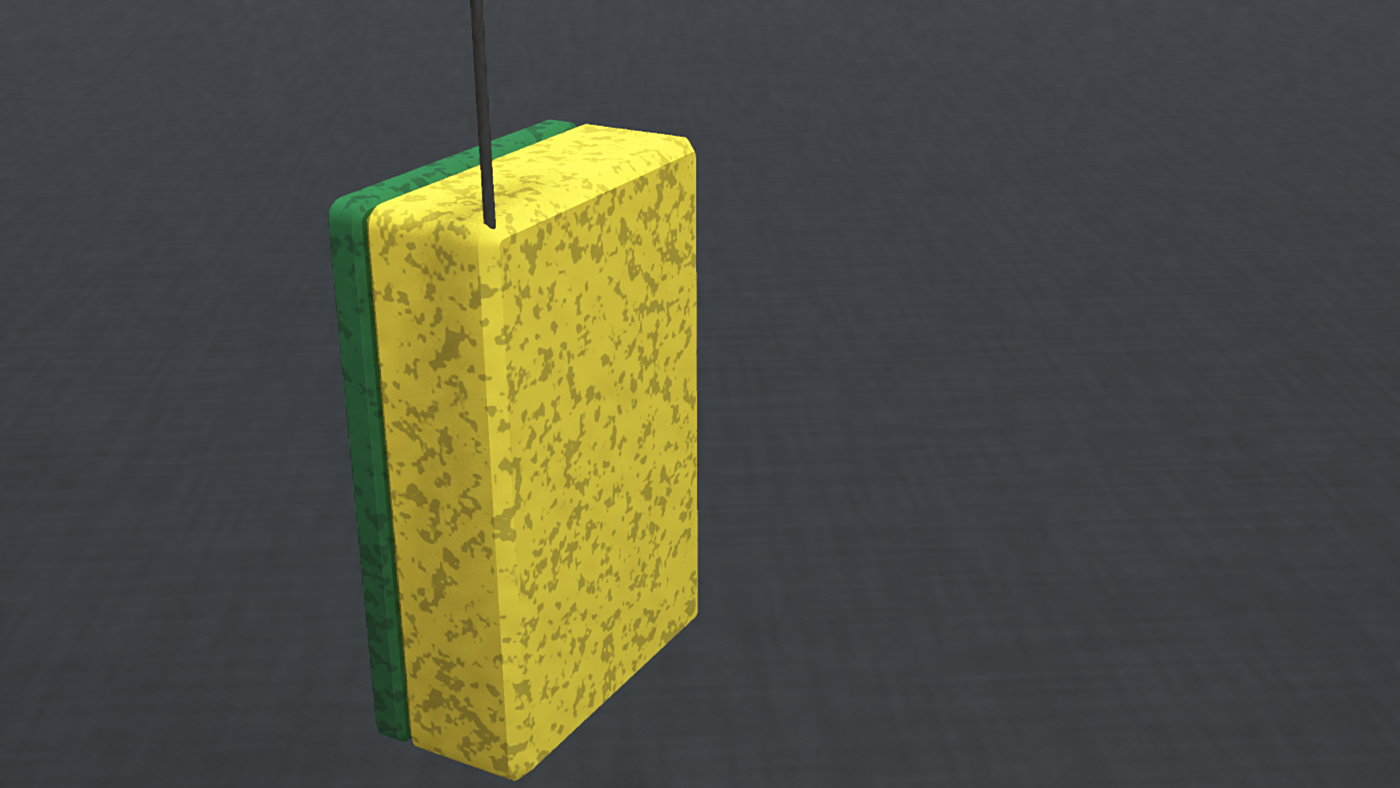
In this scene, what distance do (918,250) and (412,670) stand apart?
485mm

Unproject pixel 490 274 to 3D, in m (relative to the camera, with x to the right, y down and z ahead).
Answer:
(-0.028, -0.016, 0.215)

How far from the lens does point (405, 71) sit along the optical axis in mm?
1040

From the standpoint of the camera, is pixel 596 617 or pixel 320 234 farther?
pixel 320 234

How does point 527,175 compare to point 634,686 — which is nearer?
point 527,175

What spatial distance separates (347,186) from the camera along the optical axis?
0.798 meters

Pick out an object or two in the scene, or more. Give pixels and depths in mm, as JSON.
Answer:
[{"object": "sponge", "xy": [521, 431], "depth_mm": 227}]

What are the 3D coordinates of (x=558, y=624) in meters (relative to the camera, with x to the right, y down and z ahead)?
(-0.021, 0.035, 0.246)

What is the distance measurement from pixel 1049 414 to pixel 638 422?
1.023 feet

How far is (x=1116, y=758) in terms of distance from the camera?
0.368 metres

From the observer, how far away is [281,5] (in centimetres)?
126.3

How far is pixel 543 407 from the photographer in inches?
9.09

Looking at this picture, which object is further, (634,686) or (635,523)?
(634,686)

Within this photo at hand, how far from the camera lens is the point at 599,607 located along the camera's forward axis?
256mm

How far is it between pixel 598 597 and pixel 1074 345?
1.243 feet

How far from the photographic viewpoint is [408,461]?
23.3 cm

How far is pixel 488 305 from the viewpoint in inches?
8.52

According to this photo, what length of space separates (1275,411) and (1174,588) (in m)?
0.132
